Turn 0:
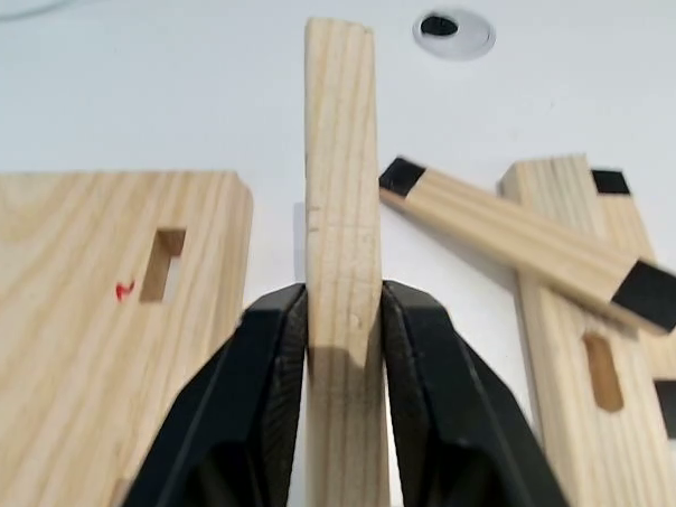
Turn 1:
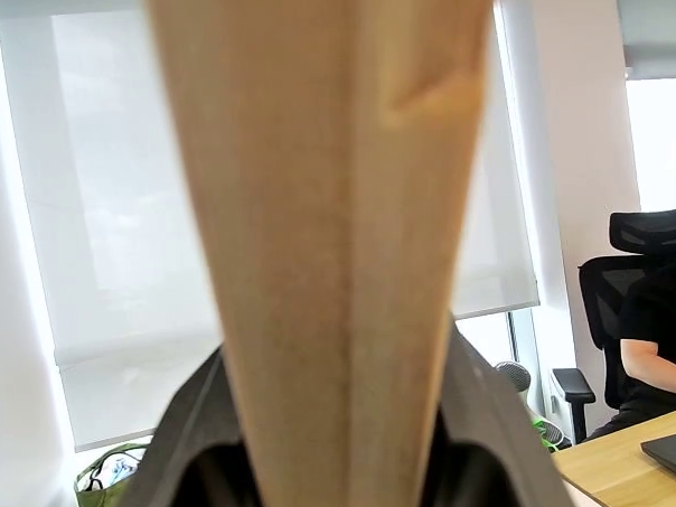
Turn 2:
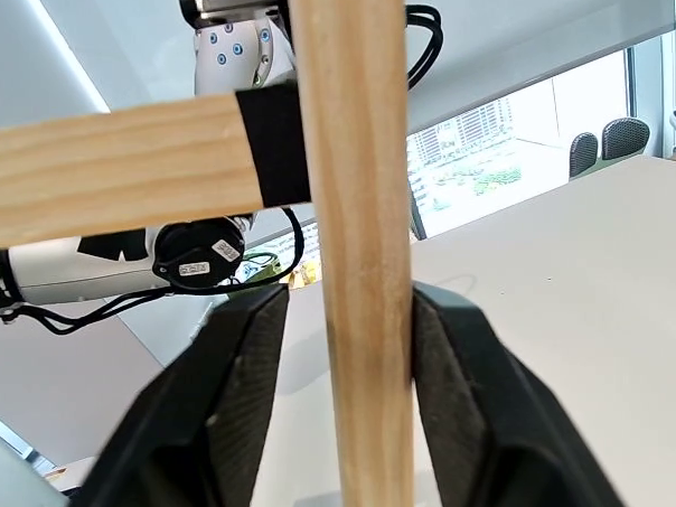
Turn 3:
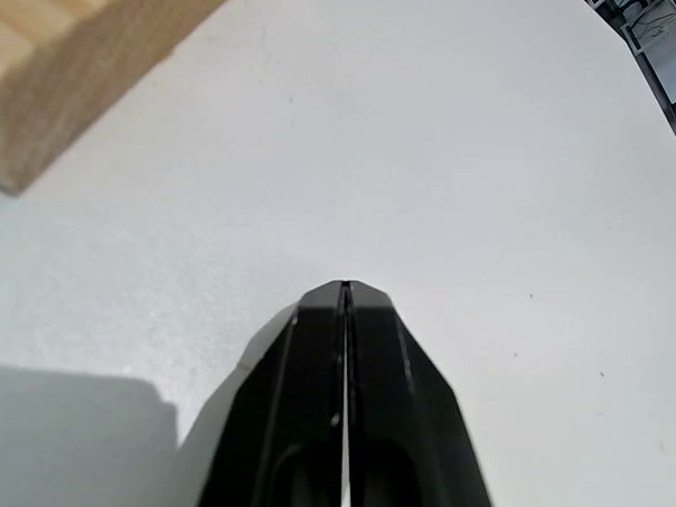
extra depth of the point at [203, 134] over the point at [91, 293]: 1.1 inches
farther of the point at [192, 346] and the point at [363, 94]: the point at [363, 94]
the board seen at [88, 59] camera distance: 3.0 inches
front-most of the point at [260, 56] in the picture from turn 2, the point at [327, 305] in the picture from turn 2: the point at [327, 305] in the picture from turn 2
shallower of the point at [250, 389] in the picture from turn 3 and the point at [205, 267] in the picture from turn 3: the point at [250, 389] in the picture from turn 3
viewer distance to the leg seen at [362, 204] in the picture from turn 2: 3.2 inches
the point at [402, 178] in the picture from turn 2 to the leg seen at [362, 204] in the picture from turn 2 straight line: 0.5 inches
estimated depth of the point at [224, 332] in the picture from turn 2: 2.8 inches
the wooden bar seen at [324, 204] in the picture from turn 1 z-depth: 1.8 inches
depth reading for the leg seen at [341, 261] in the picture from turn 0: 3.8 inches
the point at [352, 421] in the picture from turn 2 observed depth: 3.7 inches
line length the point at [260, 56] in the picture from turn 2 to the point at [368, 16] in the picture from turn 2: 7.7 inches
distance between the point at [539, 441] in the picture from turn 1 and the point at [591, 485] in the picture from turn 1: 26.6 inches
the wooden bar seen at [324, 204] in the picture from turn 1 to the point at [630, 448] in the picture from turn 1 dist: 32.3 inches
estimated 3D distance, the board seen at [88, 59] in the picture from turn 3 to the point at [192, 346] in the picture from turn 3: 2.7 inches
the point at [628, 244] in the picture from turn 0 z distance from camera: 6.3 inches
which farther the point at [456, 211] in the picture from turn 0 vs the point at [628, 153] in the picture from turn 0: the point at [628, 153] in the picture from turn 0
